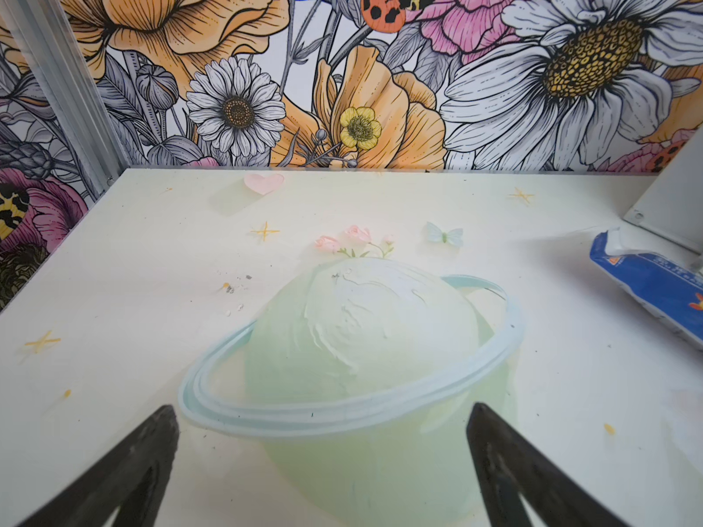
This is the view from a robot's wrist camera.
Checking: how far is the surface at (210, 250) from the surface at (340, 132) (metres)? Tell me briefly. Roughly 0.231 metres.
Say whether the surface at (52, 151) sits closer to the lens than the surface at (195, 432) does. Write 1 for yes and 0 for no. 0
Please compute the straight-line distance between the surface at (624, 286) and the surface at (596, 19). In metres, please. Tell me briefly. That's roughly 0.298 metres.
